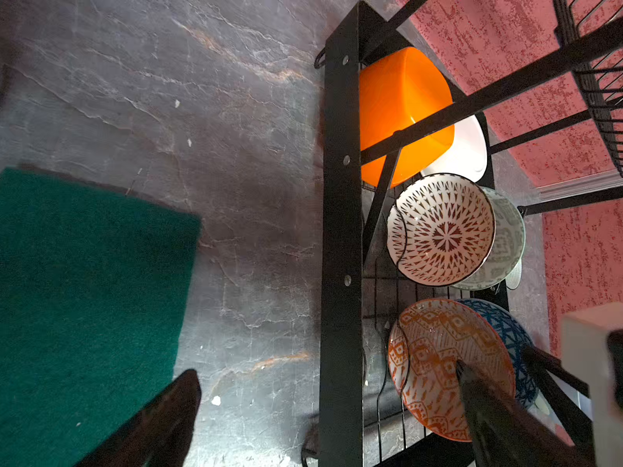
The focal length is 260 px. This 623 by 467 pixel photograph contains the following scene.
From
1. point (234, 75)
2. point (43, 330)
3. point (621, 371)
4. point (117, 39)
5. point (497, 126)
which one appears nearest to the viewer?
point (621, 371)

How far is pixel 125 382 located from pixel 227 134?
179 millimetres

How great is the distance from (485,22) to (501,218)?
14.12 inches

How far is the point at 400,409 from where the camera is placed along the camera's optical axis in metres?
0.296

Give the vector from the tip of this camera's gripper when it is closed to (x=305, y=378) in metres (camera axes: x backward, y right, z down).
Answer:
(-0.143, -0.011, 0.071)

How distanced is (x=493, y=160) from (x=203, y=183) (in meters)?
0.617

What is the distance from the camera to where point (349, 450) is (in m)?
0.178

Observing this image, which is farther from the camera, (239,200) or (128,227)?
(239,200)

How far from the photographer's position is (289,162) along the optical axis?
26.1 centimetres

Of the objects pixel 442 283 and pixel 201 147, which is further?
pixel 442 283

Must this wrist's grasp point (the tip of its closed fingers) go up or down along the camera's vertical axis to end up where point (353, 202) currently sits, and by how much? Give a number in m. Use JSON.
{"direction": "up", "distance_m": 0.074}

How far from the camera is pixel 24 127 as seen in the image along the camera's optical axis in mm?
164

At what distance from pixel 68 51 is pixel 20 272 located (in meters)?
0.131

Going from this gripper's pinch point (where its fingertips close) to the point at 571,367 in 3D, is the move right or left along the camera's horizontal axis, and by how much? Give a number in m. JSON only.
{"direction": "right", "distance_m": 0.109}

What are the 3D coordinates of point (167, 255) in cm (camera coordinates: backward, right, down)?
(-18.8, -9.8, 1.4)

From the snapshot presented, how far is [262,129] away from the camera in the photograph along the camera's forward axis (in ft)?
0.818

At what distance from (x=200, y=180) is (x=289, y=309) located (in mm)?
126

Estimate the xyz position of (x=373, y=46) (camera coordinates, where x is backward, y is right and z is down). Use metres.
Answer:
(-0.225, 0.054, -0.152)

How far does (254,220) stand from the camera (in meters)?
0.232

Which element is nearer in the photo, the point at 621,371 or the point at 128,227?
the point at 621,371

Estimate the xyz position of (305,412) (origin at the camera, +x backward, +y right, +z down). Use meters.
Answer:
(-0.233, -0.005, 0.147)

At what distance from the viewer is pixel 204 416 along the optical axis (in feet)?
0.628

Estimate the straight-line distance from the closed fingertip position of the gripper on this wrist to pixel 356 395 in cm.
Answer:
10.4

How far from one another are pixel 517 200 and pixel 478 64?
0.319 m

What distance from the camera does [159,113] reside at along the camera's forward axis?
20.3cm

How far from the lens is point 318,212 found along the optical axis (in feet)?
0.891

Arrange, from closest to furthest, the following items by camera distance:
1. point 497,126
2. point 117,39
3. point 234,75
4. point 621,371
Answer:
1. point 621,371
2. point 117,39
3. point 234,75
4. point 497,126
